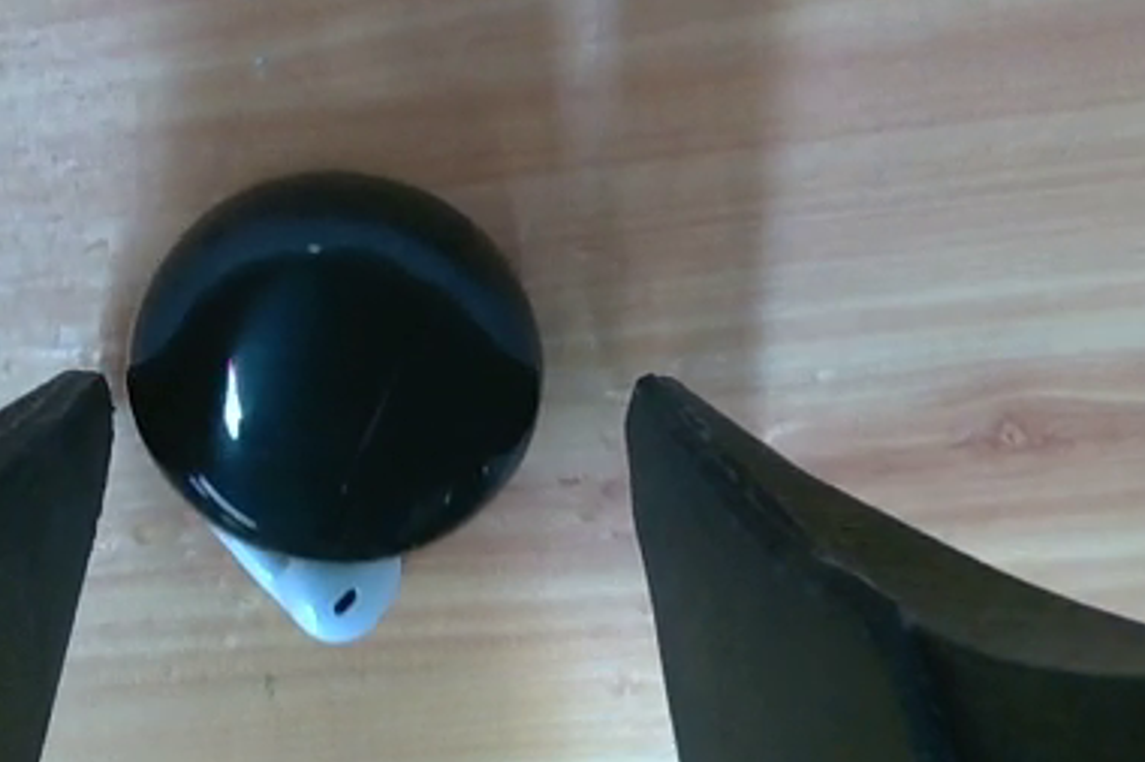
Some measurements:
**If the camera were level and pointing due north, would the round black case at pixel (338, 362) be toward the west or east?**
west

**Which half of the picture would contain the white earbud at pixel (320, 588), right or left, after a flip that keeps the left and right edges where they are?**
left

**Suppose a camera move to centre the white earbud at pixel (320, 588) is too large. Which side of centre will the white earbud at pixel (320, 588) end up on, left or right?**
right

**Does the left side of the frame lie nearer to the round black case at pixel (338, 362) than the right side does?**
yes

